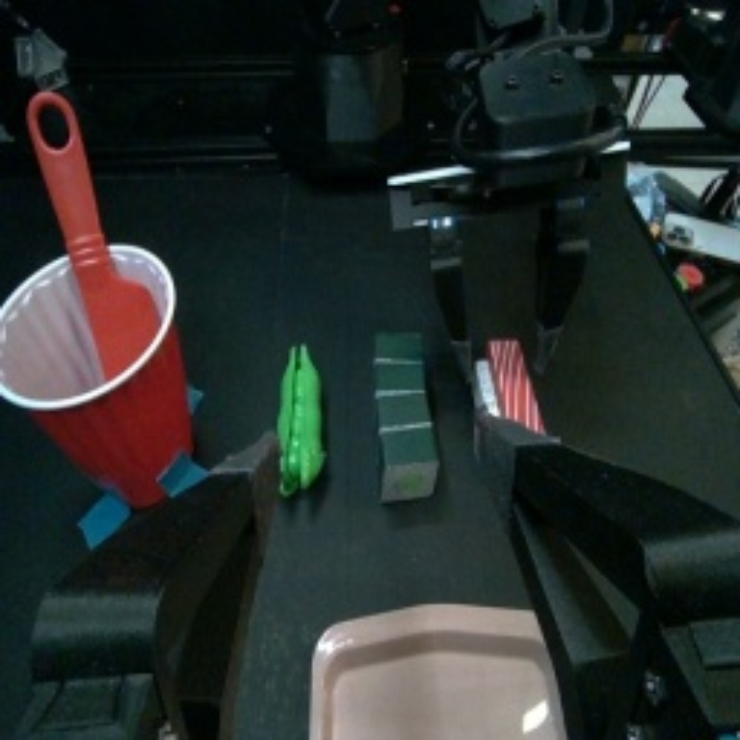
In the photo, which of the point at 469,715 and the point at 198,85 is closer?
the point at 469,715

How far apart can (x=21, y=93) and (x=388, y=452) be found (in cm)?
72.1

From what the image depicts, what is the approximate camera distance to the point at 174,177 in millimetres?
557

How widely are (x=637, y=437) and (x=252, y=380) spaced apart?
0.328 metres

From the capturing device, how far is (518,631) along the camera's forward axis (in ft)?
0.916

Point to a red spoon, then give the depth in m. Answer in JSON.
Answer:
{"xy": [70, 183], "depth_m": 0.282}

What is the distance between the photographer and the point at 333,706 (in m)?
0.268

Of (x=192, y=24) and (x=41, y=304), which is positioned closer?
(x=41, y=304)

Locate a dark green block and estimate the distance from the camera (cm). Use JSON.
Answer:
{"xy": [403, 414], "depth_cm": 33.7}

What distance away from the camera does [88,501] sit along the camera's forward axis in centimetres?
33.9

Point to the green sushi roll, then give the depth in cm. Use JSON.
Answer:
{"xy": [302, 426], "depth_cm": 34.6}

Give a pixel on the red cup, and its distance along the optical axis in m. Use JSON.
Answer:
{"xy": [88, 345], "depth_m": 0.322}

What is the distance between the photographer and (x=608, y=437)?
374 mm

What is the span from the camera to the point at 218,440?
0.367 meters

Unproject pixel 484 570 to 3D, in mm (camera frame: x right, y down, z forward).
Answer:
(79, 104, 316)

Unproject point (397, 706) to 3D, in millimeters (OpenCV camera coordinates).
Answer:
(15, 149, 267)

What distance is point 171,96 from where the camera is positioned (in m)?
0.673

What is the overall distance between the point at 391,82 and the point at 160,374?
414 millimetres

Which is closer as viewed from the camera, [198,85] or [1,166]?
[1,166]

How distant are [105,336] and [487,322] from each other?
324mm

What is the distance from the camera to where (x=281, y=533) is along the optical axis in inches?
12.85
